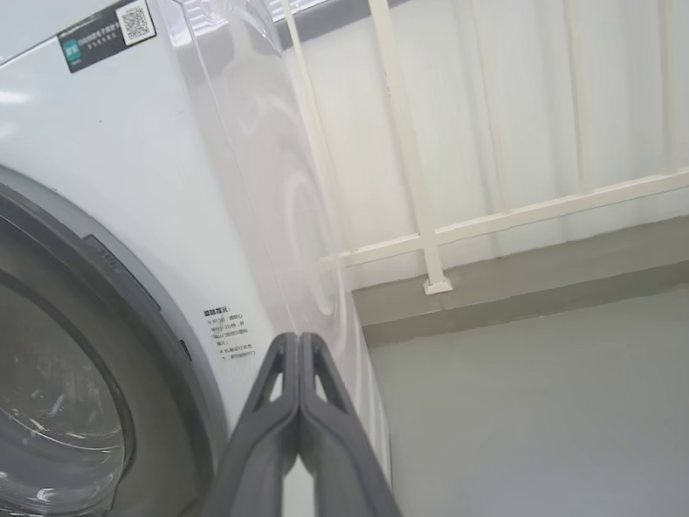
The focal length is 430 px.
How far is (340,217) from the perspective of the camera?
1280 millimetres

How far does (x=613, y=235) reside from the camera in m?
1.335

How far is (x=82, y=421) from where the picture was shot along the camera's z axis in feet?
1.427

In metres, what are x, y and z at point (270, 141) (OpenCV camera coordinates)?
(-0.069, -0.106, 0.402)

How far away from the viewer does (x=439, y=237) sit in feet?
4.124

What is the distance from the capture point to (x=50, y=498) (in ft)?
1.362

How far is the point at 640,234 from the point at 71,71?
55.97 inches

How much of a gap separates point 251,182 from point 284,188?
0.283 ft

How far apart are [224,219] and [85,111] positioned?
0.115 metres

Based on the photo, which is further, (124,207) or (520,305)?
(520,305)

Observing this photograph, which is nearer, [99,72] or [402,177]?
[99,72]

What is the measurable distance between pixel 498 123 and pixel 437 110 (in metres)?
0.154

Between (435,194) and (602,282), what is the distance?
0.466 metres

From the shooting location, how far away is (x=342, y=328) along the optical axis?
0.574 meters

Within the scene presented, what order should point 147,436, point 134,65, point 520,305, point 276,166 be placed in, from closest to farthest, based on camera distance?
point 134,65 → point 147,436 → point 276,166 → point 520,305

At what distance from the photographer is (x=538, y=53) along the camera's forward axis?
1.146 m

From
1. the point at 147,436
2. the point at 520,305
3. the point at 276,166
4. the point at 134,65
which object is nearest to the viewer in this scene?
the point at 134,65

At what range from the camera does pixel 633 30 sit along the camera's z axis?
1.114 m

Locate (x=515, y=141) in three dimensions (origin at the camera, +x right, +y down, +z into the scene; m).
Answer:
(0.433, -0.296, 1.213)

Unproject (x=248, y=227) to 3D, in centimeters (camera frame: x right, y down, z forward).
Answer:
(-7.1, -2.3, 31.3)

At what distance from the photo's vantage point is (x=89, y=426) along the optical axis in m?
0.435

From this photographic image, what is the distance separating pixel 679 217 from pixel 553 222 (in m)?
0.331

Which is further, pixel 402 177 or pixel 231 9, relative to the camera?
pixel 402 177
